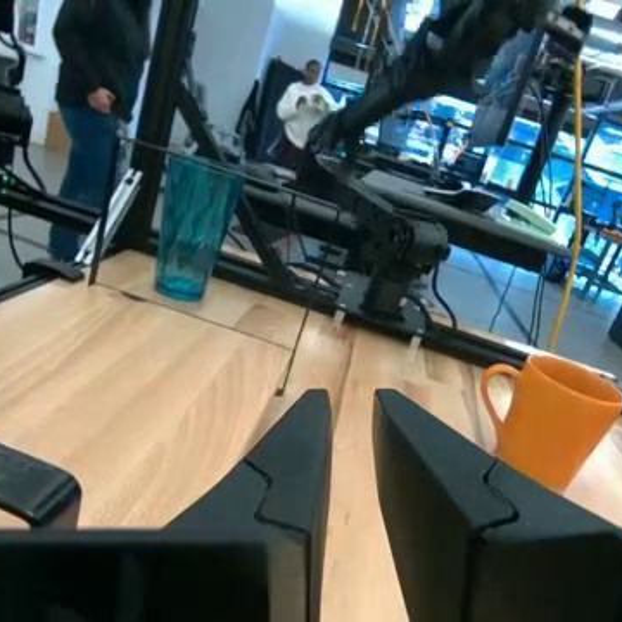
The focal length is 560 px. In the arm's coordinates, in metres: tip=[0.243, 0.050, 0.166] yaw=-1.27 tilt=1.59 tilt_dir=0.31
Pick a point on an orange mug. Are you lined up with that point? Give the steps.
Orange mug: pixel (562, 418)
Where the gripper would land, going straight down: below the picture
Offset right in the picture: about 0.253 m
Offset up in the picture: about 0.320 m
Picture right, in the arm's axes = (cos(yaw), sin(yaw)) = (cos(-1.27), sin(-1.27)) = (0.296, -0.955)
Picture up, in the arm's axes = (-sin(yaw), cos(yaw)) = (0.955, 0.296)
Move = offset right * picture right + offset up * picture up = 0.253 * (0.296, -0.955) + 0.320 * (0.955, 0.296) = (0.380, -0.147) m
Goal = tip + move = (0.243, 0.050) + (0.380, -0.147) = (0.623, -0.097) m
Distance to move = sqrt(0.380^2 + (-0.147)^2) = 0.407 m
Lined up (within 0.02 m)? 0.407 >= 0.02, so no
